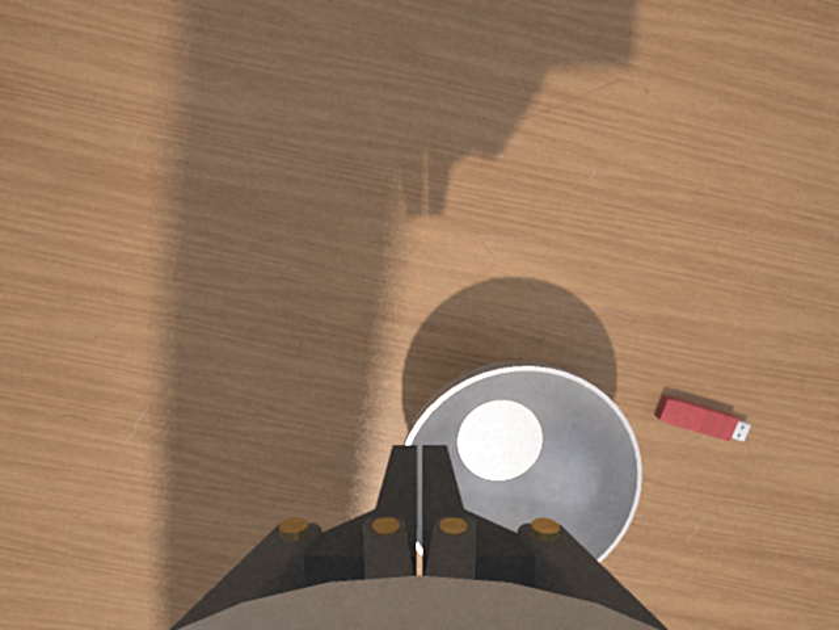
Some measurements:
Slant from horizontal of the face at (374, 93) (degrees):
0 deg
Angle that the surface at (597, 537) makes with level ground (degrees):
81 deg
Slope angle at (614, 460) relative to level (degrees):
68 deg
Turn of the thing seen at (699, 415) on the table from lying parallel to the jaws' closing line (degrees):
17 deg
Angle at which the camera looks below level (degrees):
78 deg
